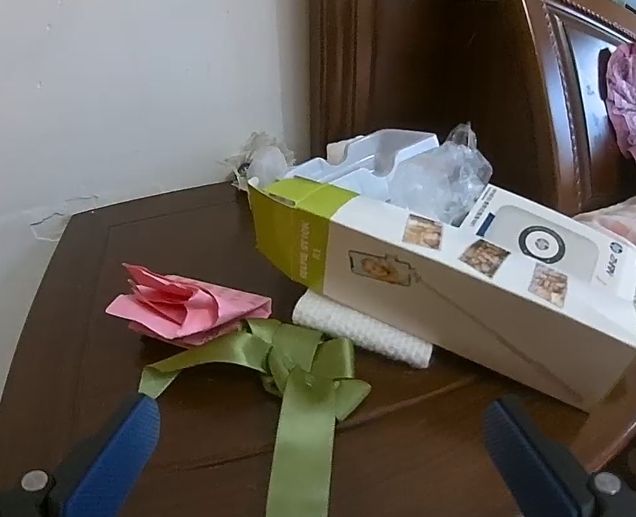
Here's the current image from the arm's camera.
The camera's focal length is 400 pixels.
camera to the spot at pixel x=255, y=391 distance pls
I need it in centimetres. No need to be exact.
19 centimetres.

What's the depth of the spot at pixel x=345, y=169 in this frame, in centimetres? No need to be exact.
33 centimetres.

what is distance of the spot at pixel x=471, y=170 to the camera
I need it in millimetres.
254 millimetres.

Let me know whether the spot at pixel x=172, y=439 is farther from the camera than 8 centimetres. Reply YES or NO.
YES.

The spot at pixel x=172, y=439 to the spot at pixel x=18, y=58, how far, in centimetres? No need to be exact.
39 centimetres.

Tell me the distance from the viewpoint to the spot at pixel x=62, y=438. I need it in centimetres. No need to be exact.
16 centimetres.

